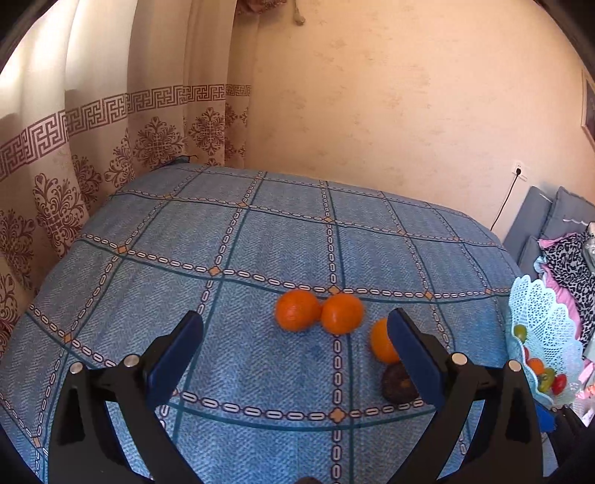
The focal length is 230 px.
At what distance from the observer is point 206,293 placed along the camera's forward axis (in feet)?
0.667

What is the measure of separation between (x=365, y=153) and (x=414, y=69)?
48.2cm

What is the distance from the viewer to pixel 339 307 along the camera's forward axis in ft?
0.613

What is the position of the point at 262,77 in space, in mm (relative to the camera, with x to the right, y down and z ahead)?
(-138, -719, 773)

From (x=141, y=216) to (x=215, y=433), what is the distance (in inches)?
11.09

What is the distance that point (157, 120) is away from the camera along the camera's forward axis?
38.9 cm

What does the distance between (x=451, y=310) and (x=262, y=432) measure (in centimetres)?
24.6

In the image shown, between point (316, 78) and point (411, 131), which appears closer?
point (316, 78)

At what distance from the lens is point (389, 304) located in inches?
9.06

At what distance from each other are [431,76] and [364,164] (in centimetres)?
56.1

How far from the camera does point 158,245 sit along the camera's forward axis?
0.772 ft

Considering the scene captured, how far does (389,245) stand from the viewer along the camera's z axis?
0.306 metres

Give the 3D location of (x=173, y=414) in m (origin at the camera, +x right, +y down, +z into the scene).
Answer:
(-0.087, 0.120, 0.113)

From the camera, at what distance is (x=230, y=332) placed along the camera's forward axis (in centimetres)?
17.7

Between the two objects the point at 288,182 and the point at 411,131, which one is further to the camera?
the point at 411,131

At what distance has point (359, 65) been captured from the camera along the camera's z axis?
0.702 m

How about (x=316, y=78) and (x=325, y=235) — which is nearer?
(x=325, y=235)
